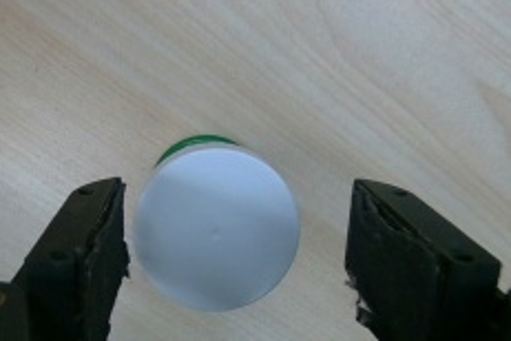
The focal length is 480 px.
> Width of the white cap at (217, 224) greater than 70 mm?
No
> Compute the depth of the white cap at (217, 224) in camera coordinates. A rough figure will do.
11 cm
